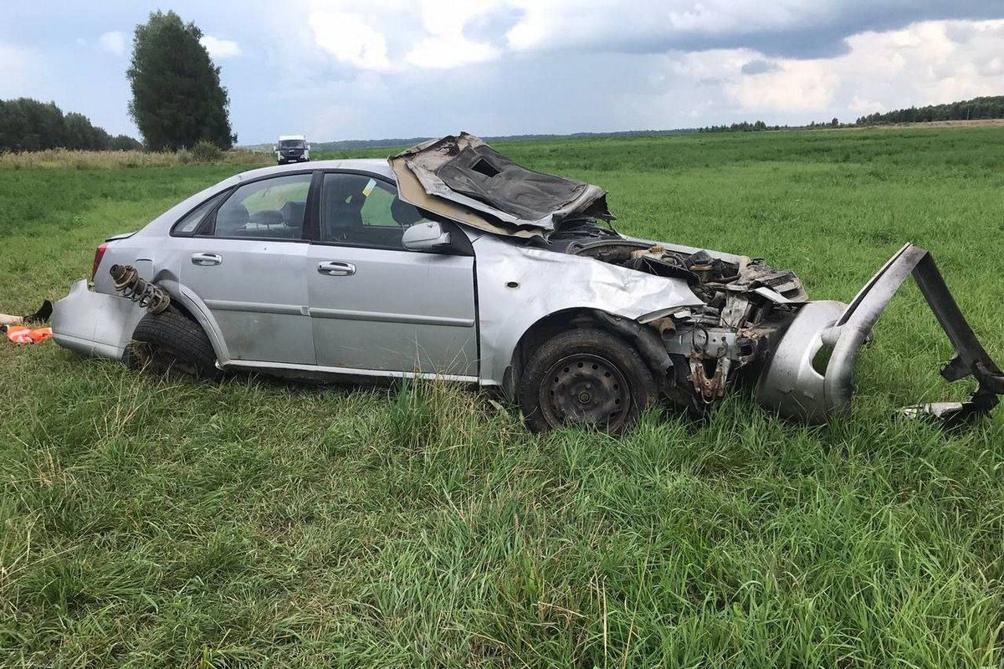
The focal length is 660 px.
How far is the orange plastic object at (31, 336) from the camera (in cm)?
569.5
